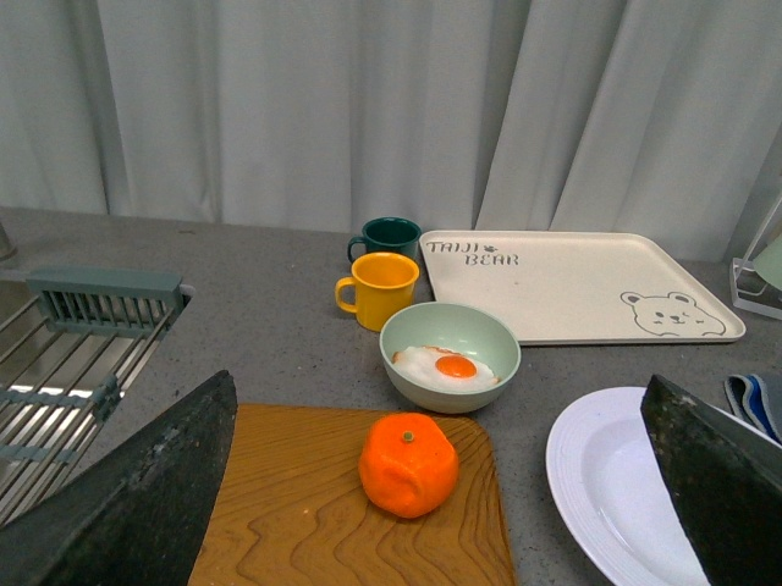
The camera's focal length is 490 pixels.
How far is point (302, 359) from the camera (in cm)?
52.4
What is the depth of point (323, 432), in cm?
42.7
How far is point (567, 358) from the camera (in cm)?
55.1
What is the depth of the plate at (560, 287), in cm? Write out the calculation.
Real size: about 38.4 cm
Edges: (433, 288), (706, 288)
Size in pixels = 706 - 433 = 273 px
Depth = focal length * real size / size in pixels = 490 * 38.4 / 273 = 68.9 cm
